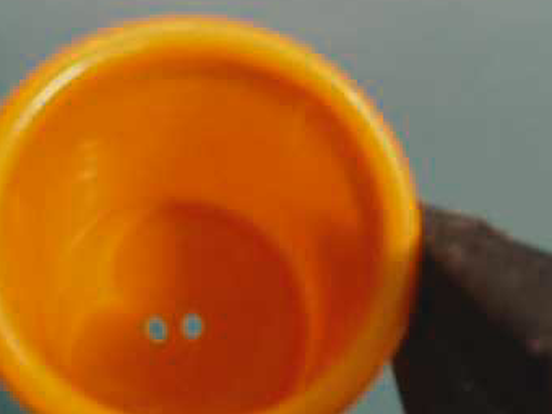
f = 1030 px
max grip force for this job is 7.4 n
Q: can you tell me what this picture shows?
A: it's a blurry close-up looking into a round, glossy orange container with two small pale dots inside, and something dark at its right edge.
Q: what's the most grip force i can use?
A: you can use up to 7.4 n.
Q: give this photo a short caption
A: looking into an orange cup
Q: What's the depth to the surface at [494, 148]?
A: 248 millimetres
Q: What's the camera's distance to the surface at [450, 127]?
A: 249 millimetres
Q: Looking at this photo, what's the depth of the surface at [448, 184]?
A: 245 millimetres
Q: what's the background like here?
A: plain, blurry grey
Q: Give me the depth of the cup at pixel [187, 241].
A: 160 millimetres
